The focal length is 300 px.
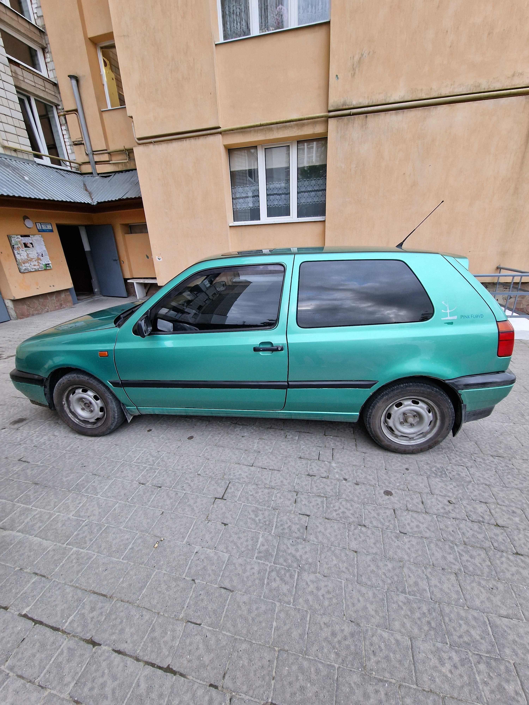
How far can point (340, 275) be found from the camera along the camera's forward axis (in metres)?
2.48

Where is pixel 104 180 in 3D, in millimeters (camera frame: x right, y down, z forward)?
(-4778, -5132, 9078)

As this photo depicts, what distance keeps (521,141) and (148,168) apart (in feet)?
23.9

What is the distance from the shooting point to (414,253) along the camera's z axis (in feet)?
8.09

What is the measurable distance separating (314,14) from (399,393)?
23.6ft

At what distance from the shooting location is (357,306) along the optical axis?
2.44 meters

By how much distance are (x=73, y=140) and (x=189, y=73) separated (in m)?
5.45

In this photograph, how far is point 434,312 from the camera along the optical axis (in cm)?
236

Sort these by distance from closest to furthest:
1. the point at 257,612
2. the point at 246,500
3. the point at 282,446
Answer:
the point at 257,612 < the point at 246,500 < the point at 282,446

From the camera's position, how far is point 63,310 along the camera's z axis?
9000mm

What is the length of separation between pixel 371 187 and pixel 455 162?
149 centimetres

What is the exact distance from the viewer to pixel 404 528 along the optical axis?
2020 millimetres

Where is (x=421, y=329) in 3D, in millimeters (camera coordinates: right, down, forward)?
(1217, -177, 2352)

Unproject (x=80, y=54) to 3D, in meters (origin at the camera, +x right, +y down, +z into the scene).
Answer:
(-5.13, -8.34, 8.48)

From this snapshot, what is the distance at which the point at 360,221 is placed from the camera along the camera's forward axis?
616 centimetres

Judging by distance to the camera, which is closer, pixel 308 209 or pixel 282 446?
pixel 282 446

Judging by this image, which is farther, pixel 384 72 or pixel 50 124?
pixel 50 124

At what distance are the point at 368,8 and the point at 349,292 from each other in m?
6.06

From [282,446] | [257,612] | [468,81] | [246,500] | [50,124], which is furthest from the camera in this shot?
[50,124]

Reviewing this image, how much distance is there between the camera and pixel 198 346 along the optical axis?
2596mm

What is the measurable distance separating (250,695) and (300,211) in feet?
23.0

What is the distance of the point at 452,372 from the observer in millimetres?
2393

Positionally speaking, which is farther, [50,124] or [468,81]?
[50,124]
